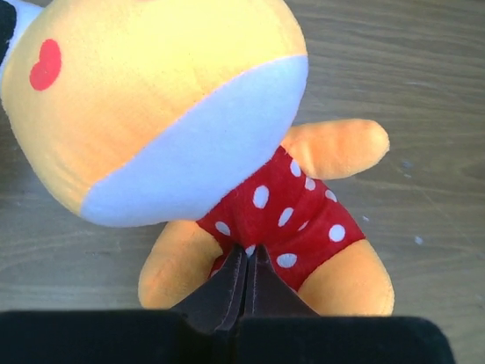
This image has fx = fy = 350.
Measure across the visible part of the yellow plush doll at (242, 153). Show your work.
Physical size ≈ 12.0 cm
Endpoints: (25, 153), (384, 153)
Size in pixels = 384 − 25 = 359 px
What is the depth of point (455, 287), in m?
0.31
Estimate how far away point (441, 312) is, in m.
0.31
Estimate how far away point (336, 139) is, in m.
0.13
